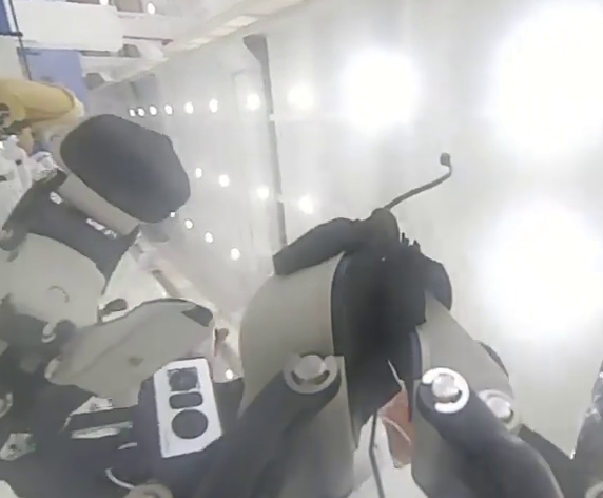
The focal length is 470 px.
Q: Camera-to-surface at (89, 283) range?
A. 0.24m
B. 0.48m
A: A
Q: Between the surface at (172, 112) and the surface at (477, 26), which is at greater depth?
A. the surface at (172, 112)
B. the surface at (477, 26)
A: A
Q: distance between the surface at (89, 283) and the surface at (226, 184)?
A. 7.19m
B. 1.51m
C. 3.29m
D. 0.69m
A: A
Q: Calculate the distance from the surface at (477, 26) to the surface at (121, 5).
A. 7.56m
B. 4.38m
C. 13.05m
A: B
Q: From this vantage point, how far off is the surface at (121, 5)?
A. 6.41m
B. 9.38m
C. 20.10m
D. 13.73m
A: A
Q: depth of the surface at (572, 315)
A. 29.77m
B. 14.96m
C. 7.52m
D. 3.78m
A: D
Q: Estimate the real-world distance between the surface at (172, 112) and the surface at (572, 315).
A. 3.28m
B. 11.59m
C. 6.17m
A: C
Q: From where this photo was taken, how far away is the surface at (226, 184)?
A. 7.31m
B. 3.47m
A: A
